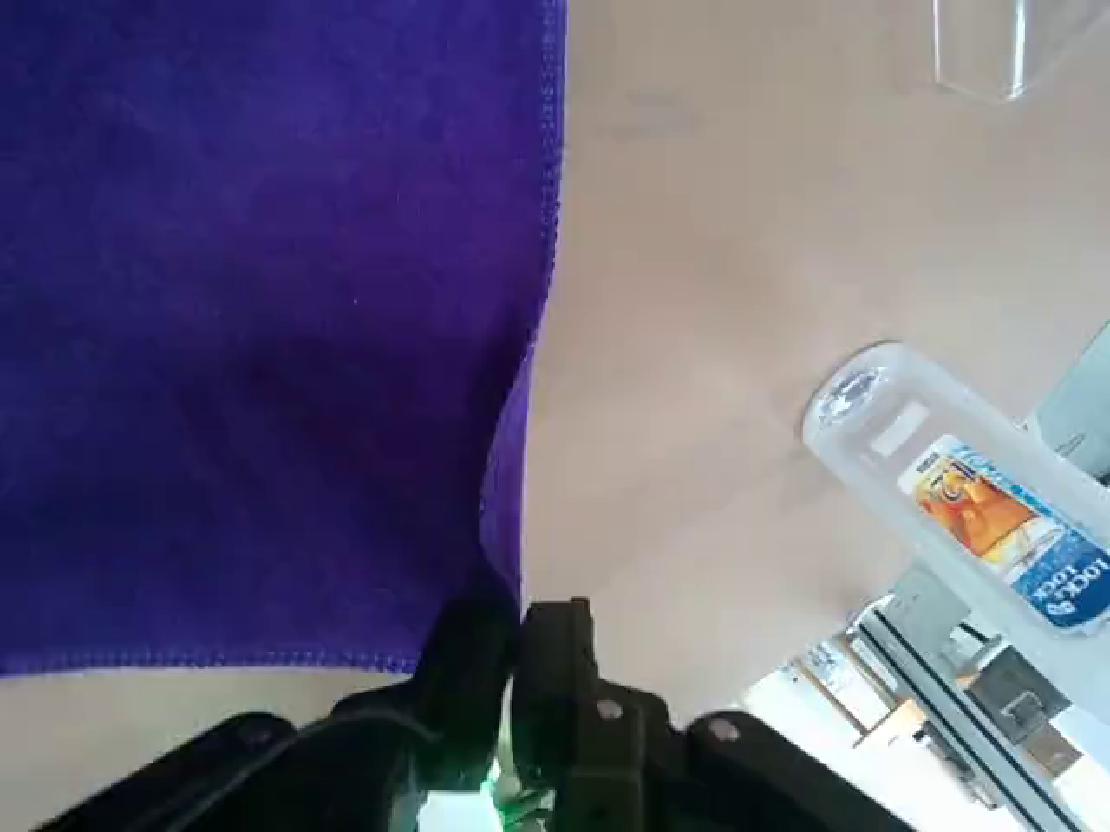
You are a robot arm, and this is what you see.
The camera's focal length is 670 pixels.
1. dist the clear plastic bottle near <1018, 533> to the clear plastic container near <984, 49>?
about 22 centimetres
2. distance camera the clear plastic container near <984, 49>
about 28 centimetres
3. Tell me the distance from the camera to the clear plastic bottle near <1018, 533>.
about 32 centimetres
